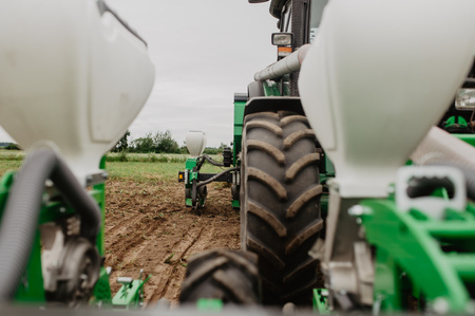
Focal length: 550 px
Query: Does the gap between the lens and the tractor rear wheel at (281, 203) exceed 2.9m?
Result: Yes.
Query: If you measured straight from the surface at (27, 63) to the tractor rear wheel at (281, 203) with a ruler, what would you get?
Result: 2.42m.
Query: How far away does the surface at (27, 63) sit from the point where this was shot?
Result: 4.21m.
